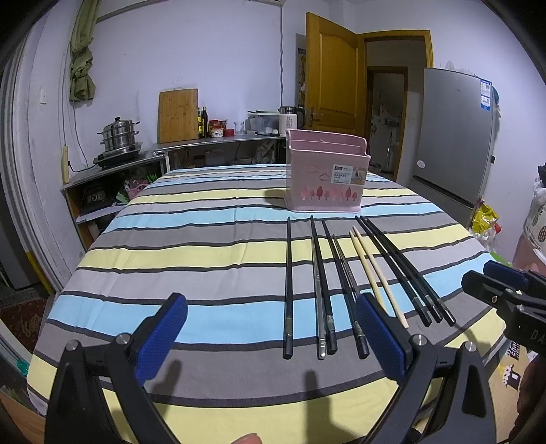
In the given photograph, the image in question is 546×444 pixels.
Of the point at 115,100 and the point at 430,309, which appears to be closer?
the point at 430,309

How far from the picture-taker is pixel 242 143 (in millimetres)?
1699

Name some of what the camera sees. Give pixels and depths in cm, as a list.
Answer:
- steamer pot [118, 135]: 96.1 cm
- striped table [191, 246]: 27.5 cm
- counter [218, 140]: 124.0 cm
- pink utensil basket [326, 174]: 33.9 cm

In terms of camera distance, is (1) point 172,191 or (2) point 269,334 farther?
(1) point 172,191

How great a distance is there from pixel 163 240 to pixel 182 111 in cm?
151.4

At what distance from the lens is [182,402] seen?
4.25 inches

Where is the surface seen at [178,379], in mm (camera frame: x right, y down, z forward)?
(-72, 114, 125)

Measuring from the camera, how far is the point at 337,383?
127 millimetres

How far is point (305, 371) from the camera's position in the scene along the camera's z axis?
0.138 meters

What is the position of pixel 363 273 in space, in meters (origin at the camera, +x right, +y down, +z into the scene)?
(0.114, 0.047, 0.235)

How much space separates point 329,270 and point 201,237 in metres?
0.181

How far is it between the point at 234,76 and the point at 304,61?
0.684 meters

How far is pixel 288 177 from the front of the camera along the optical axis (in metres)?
0.384

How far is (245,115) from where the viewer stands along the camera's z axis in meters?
1.634

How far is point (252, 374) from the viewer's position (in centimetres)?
13.6

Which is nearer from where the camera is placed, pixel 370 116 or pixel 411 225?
pixel 411 225

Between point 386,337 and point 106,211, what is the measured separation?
58.38 inches

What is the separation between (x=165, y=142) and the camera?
1.368 m
